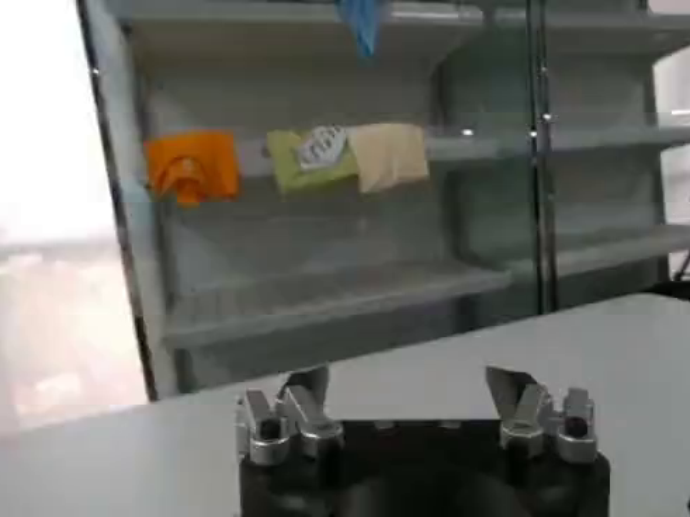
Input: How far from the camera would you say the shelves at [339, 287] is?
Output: 1.28 m.
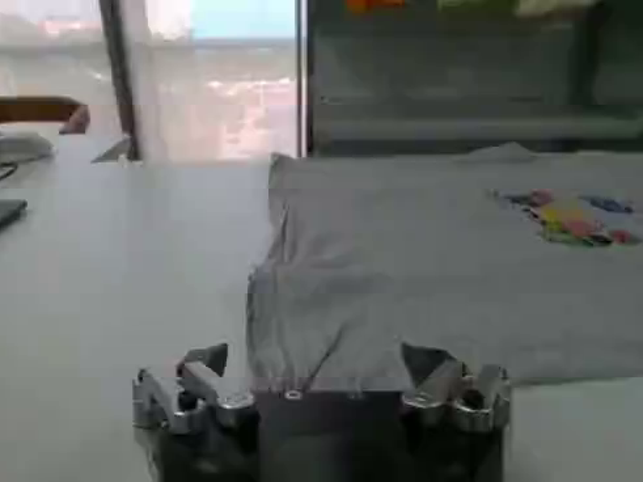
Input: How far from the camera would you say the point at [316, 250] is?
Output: 0.38 m.
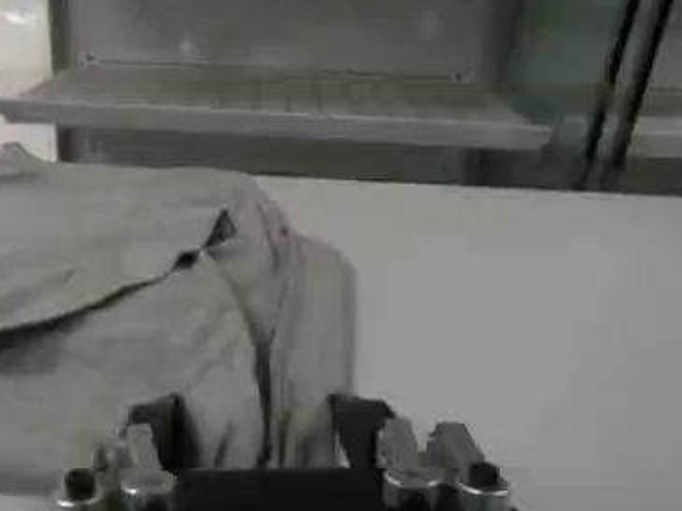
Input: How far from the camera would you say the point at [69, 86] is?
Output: 1.02 m.
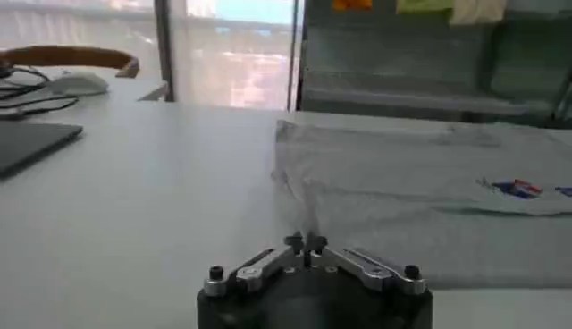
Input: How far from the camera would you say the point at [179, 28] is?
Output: 1.56 m.
